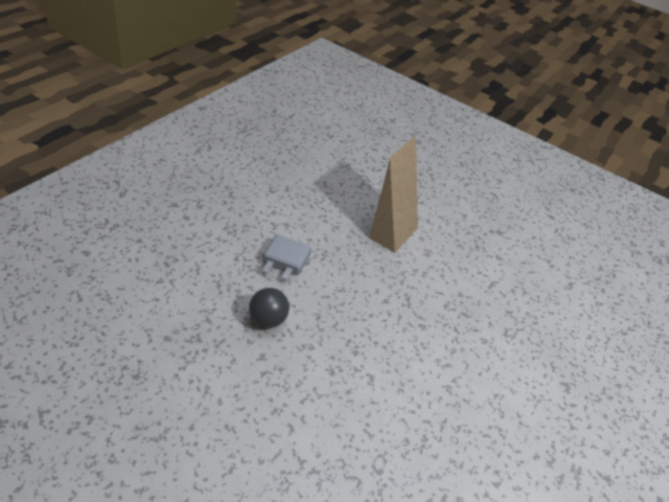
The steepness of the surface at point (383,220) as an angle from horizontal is 90°.
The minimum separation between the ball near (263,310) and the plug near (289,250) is 0.031 m.
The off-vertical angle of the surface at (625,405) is 90°.
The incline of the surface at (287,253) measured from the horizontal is 0°.
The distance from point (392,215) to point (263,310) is 0.188 m.
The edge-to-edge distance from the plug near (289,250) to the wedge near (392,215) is 0.079 m.
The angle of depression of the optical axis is 45°.
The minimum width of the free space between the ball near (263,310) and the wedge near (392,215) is 0.151 m.
